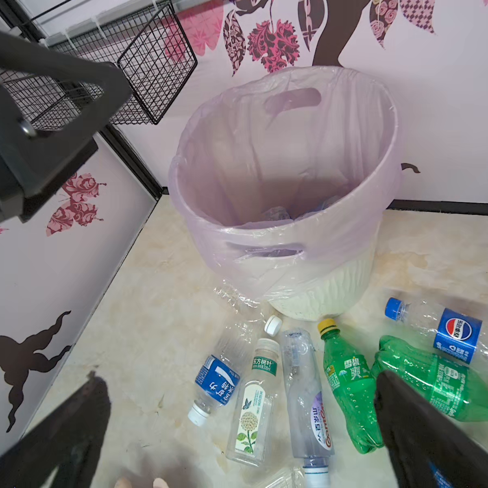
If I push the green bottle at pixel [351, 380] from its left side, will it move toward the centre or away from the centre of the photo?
away from the centre
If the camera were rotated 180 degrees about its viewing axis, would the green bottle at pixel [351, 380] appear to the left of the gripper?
yes
